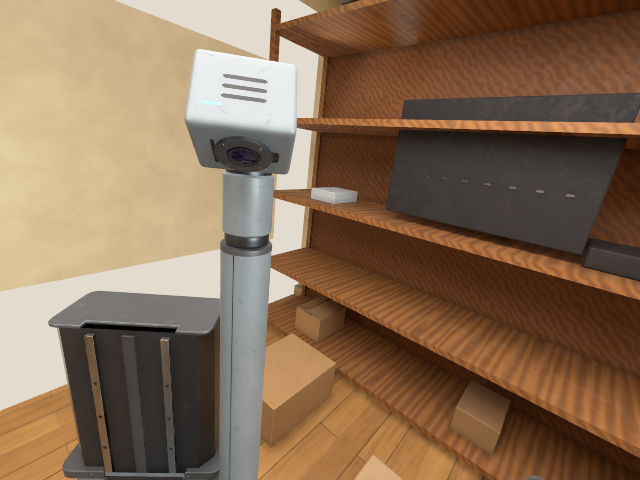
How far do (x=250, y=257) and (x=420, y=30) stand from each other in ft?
6.490

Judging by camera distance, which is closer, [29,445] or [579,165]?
[579,165]

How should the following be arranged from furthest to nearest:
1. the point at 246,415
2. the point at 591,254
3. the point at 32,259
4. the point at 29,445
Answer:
1. the point at 32,259
2. the point at 29,445
3. the point at 591,254
4. the point at 246,415

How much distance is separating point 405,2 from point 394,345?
2.214 metres

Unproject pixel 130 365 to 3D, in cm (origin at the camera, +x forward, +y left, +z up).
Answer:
(39.8, 26.2, -17.3)

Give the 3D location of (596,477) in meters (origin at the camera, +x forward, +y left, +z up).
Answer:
(1.463, -1.402, -1.204)

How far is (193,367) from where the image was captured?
40.9 cm

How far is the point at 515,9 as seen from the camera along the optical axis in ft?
4.450

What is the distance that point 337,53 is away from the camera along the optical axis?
7.286 ft

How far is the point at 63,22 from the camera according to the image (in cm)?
242.7

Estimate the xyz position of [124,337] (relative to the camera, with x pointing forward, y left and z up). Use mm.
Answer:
(385, 261, -130)

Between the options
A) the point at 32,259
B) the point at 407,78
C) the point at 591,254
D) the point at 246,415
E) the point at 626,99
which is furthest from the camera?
the point at 32,259

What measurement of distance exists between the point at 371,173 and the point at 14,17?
301.0 cm

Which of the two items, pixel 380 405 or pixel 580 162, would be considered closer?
pixel 580 162

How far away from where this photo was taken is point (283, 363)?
1.729 meters

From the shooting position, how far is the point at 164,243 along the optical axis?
354.8 centimetres

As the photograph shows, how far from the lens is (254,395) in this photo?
33.7 cm

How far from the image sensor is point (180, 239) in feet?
12.090

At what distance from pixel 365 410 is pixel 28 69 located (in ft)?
11.988

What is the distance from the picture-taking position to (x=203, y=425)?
450mm

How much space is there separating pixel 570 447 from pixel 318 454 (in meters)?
1.412

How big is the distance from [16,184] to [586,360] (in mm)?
4275

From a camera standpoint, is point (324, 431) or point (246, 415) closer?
point (246, 415)
